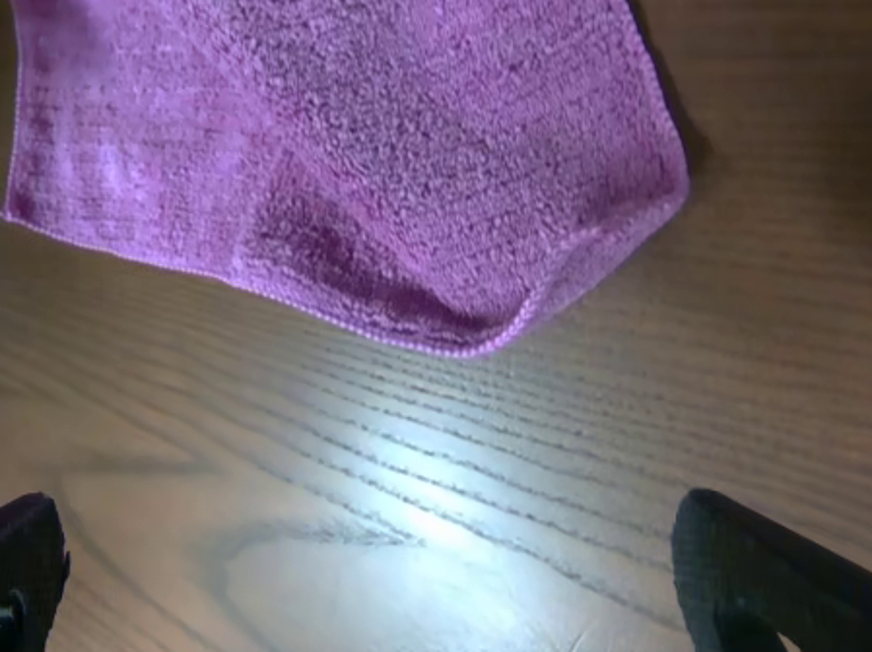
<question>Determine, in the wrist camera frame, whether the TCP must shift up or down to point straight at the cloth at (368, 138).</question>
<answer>up</answer>
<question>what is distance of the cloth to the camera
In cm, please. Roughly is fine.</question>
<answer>19</answer>
